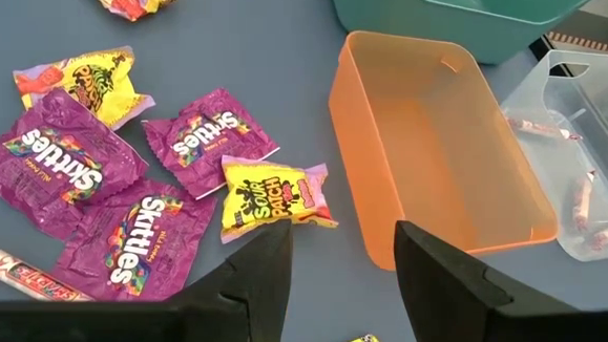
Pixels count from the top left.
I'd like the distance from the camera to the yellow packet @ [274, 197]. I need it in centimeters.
23.0 centimeters
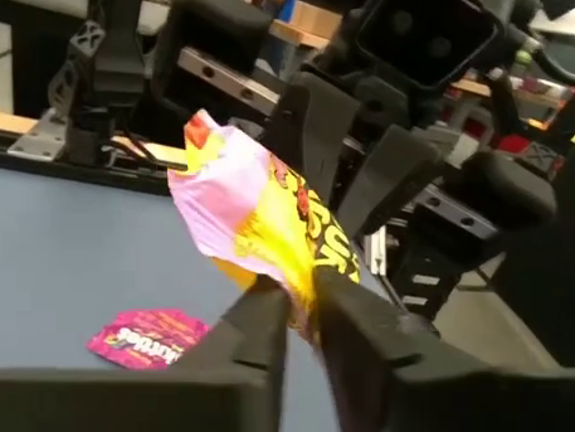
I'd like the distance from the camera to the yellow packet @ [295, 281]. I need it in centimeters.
9.2 centimeters
